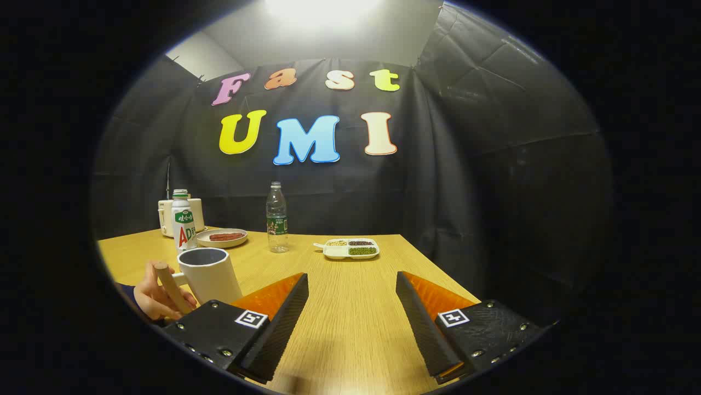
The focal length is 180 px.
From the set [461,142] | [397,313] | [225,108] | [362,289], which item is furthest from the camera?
[225,108]

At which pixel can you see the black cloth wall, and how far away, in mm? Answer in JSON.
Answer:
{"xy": [493, 165], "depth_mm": 491}

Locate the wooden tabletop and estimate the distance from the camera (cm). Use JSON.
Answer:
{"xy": [350, 329], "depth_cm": 18.2}

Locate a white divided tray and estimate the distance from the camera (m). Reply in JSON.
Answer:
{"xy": [350, 248], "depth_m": 0.481}

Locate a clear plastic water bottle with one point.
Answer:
(277, 219)

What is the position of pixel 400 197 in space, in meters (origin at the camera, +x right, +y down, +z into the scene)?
(0.213, -0.037, 0.846)

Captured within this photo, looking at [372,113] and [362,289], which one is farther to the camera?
[372,113]

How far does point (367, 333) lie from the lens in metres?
0.174

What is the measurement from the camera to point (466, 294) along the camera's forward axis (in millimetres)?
230

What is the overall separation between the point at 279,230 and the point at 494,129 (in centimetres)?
81.3

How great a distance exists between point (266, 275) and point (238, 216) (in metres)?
0.672

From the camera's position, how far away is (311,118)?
2.762 ft

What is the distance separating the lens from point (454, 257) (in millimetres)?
701

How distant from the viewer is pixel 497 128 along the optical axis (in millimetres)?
423

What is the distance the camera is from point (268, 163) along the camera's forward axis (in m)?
0.834

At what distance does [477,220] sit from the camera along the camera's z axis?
0.609m

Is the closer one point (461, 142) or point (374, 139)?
point (461, 142)

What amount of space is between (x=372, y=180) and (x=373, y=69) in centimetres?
85.1

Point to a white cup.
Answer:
(208, 274)

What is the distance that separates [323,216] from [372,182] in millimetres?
295

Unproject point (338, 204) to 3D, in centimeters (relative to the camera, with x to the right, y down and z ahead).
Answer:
(-8.3, 0.2, 84.7)

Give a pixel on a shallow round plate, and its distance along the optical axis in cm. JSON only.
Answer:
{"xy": [222, 237], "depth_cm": 48.1}

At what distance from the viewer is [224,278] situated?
15.4 centimetres
